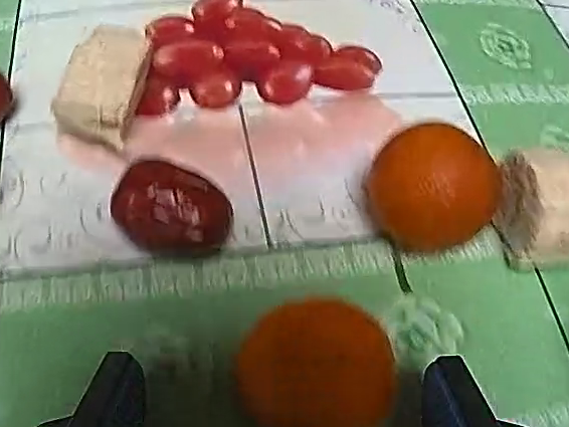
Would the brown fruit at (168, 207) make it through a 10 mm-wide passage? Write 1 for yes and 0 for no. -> 0
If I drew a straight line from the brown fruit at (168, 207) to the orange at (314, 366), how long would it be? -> 49 mm.
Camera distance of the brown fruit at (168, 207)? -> 134 mm.
